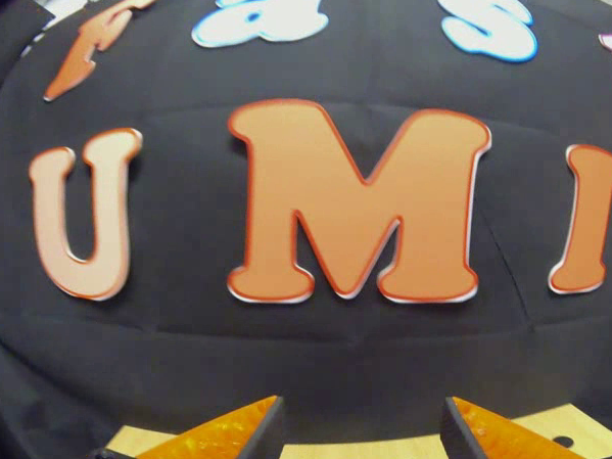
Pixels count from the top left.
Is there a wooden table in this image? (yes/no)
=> Yes.
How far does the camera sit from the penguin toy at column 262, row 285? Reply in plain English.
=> I'd need a view that shows the penguin toy, and this one doesn't.
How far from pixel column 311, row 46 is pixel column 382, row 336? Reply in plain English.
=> Pixel column 382, row 336 and pixel column 311, row 46 are 555mm apart.
